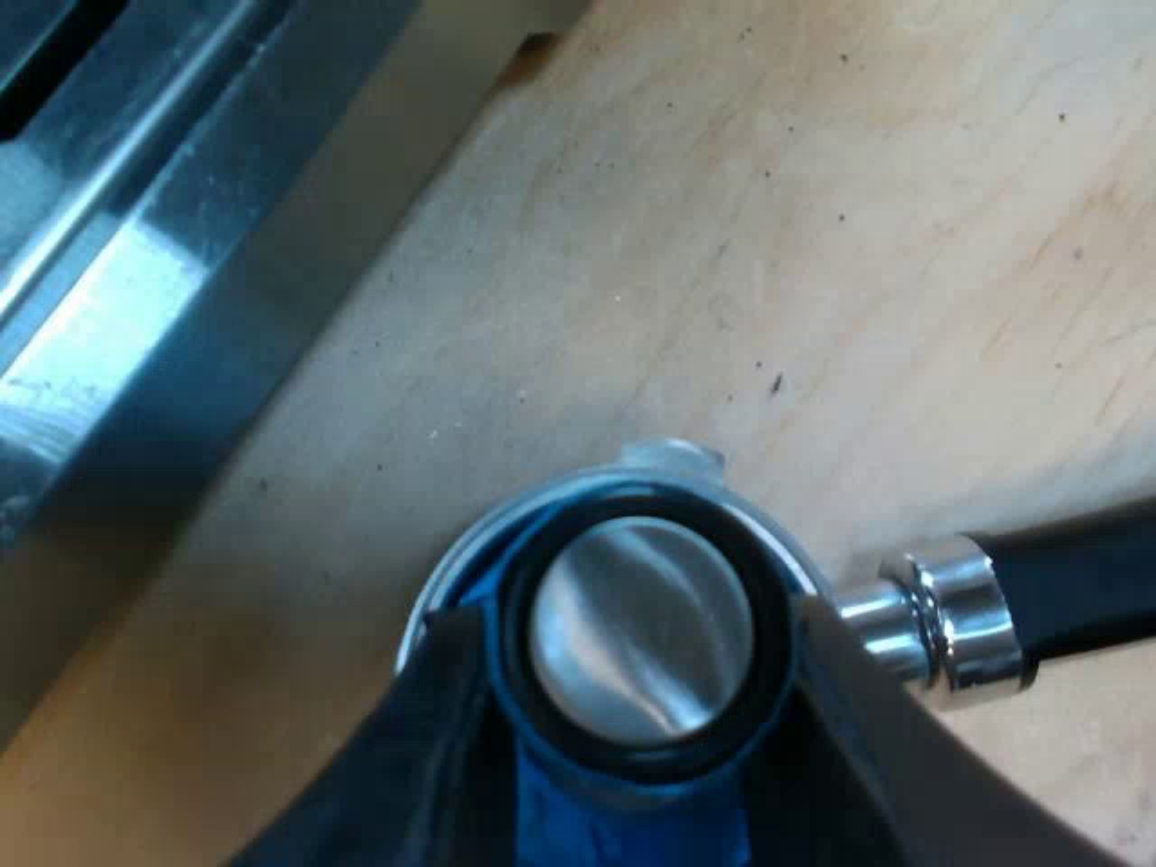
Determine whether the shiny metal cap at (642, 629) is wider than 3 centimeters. No.
